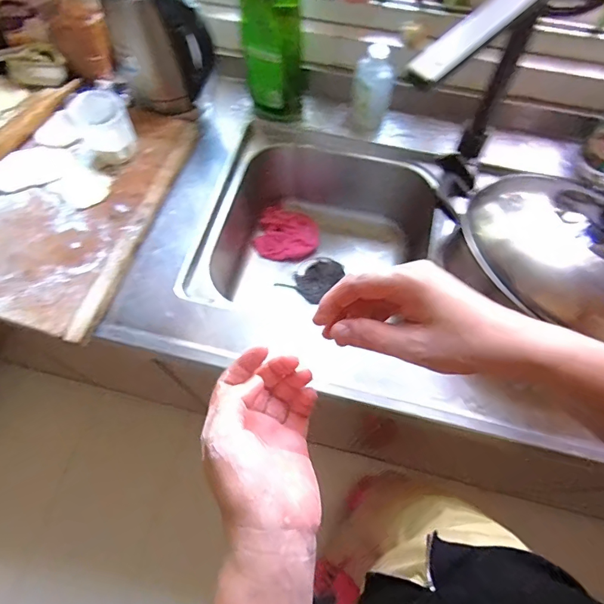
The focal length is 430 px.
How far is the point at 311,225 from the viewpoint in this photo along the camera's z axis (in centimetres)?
92.9

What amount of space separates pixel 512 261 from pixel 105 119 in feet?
2.175

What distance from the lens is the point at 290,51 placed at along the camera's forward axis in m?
0.725

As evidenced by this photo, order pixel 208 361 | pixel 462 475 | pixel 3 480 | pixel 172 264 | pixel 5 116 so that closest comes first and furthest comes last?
pixel 208 361 → pixel 172 264 → pixel 5 116 → pixel 462 475 → pixel 3 480

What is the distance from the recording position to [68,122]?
74.1cm

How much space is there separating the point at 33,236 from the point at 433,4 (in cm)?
74.8

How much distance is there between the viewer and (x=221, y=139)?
79.9 centimetres

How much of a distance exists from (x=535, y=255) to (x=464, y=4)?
1.478 ft

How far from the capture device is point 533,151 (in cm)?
83.1

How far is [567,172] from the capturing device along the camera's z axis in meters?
0.817

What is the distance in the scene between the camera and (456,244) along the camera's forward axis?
0.604 metres

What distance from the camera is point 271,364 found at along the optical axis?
32.9 centimetres

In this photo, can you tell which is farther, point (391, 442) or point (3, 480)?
point (3, 480)

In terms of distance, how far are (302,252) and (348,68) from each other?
0.356m

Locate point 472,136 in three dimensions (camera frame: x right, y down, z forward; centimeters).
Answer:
(26.3, -25.5, 66.7)

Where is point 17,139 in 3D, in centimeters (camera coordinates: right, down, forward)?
(-48.1, -27.5, 73.1)

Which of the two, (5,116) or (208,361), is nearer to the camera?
(208,361)

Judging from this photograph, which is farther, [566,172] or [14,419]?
[14,419]

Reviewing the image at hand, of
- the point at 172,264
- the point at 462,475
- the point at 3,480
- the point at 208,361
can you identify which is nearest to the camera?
the point at 208,361

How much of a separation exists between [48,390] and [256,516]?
1517 millimetres

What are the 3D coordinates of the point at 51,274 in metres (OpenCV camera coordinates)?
(-0.369, -0.041, 0.636)

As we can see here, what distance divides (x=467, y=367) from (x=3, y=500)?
65.11 inches

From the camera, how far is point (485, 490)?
3.493 feet
